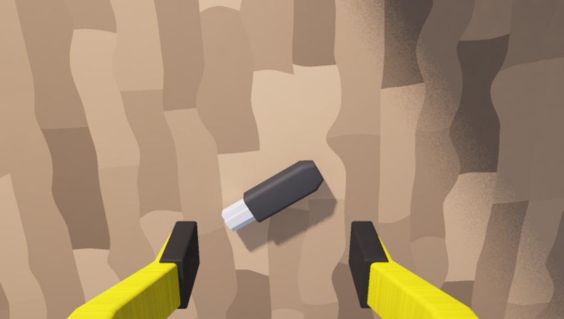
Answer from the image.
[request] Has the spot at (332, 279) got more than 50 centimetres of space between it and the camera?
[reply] no
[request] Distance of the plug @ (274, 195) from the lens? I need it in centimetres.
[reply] 23.0 centimetres
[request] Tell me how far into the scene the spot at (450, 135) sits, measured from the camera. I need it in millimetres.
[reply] 236 millimetres
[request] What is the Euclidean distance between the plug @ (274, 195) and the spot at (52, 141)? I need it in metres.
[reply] 0.117 metres
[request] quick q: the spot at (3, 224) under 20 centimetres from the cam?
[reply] no
